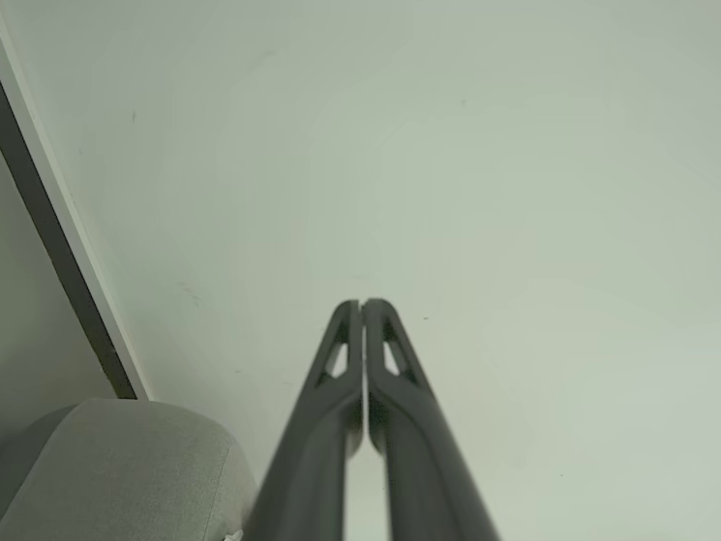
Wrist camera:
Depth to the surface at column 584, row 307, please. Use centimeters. Close to 77.6 cm.
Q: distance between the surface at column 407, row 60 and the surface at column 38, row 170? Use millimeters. It comes to 519 mm.
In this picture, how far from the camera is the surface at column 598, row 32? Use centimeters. The depth is 53.5 cm.
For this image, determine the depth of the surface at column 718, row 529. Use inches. It's 47.3 in away.
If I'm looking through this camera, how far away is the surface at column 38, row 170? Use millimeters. It's roughly 637 mm from the lens.
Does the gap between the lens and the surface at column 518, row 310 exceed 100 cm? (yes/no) No
